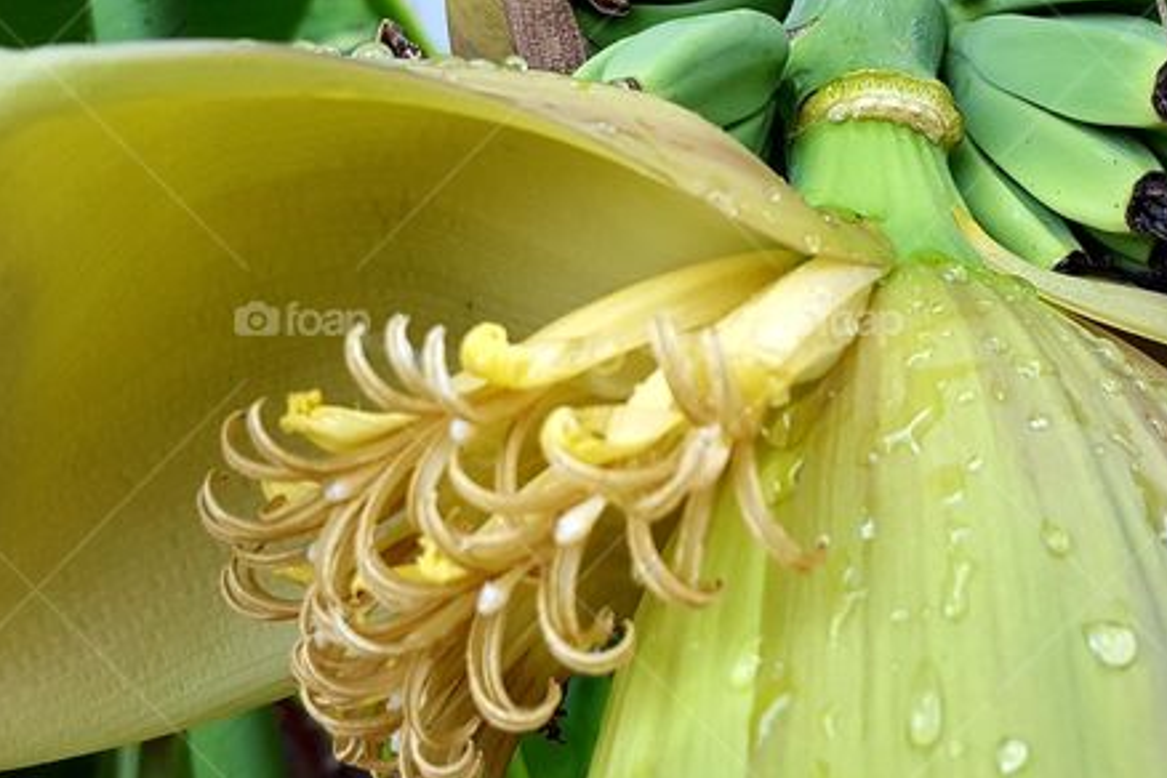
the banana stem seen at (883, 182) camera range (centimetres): 56.3
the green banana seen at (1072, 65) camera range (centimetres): 58.3
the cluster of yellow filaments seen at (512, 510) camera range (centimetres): 47.9
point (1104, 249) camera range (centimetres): 59.0
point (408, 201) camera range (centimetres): 53.5
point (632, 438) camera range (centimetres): 47.9
